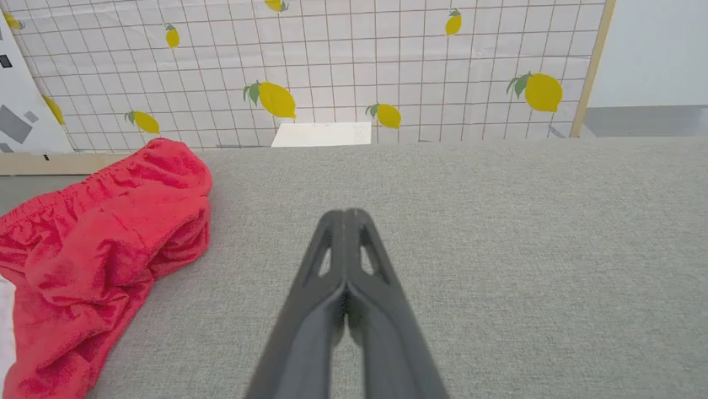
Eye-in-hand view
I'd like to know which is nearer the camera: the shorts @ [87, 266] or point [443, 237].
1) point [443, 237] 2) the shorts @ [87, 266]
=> 2)
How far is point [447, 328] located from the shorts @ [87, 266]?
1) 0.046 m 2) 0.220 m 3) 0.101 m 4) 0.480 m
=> 2)
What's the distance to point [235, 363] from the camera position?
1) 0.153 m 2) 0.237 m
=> 2)
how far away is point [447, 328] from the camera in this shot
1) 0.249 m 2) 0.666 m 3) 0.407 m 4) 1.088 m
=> 1)
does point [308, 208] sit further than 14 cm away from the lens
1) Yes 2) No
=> 1)
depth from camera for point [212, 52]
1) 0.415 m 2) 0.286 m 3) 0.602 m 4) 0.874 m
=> 4)
